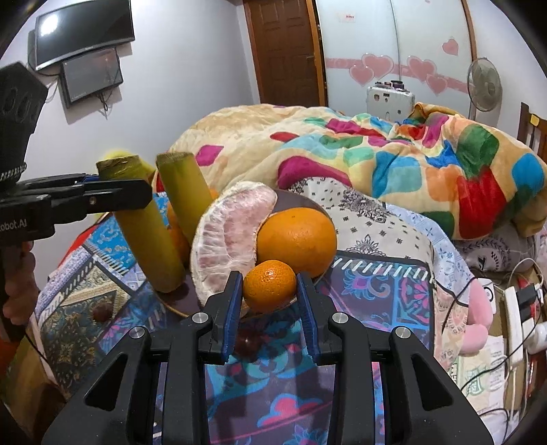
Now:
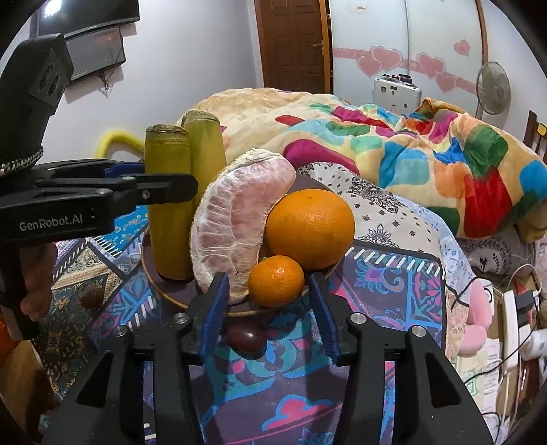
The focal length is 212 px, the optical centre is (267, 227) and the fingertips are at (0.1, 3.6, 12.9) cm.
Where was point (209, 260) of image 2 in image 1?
[208, 279]
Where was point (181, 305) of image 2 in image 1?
[185, 316]
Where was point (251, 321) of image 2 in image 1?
[247, 328]
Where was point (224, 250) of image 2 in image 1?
[221, 268]
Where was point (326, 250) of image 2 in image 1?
[311, 262]
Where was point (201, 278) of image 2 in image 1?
[203, 296]
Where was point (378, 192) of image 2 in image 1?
[367, 204]
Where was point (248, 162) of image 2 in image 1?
[233, 192]
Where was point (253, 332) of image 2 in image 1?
[249, 338]
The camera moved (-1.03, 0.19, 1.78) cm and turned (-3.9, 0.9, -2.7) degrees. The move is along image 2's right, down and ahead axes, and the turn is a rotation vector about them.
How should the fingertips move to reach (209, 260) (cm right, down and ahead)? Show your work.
Same point in image 1: (208, 279)
Lens distortion: small
With the camera's turn undone = (208, 279) rotated by (3.9, -0.9, 2.7) degrees = (203, 261)
Shift in x = 203 - 209 = -6 px, too small to triangulate
Depth by eye ~ 12.7 cm
Right of the camera ~ -3.6 cm
Down from the camera ~ 2.1 cm
From the fingertips = (right, down, depth) - fingertips = (-3.6, 2.1, 12.7) - (0.1, 3.6, 12.9) = (-3.7, -1.5, -0.2) cm
Between the fingers? maybe
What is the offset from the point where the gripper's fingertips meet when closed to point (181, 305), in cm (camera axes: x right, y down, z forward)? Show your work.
Same point in image 1: (185, 316)
Lens distortion: too large to triangulate
Depth by eye ~ 12.5 cm
Right of the camera ~ -5.7 cm
Down from the camera ~ 5.2 cm
From the fingertips = (right, down, depth) - fingertips = (-5.7, 5.2, 12.5) - (0.1, 3.6, 12.9) = (-5.8, 1.6, -0.4) cm
Between the fingers? no
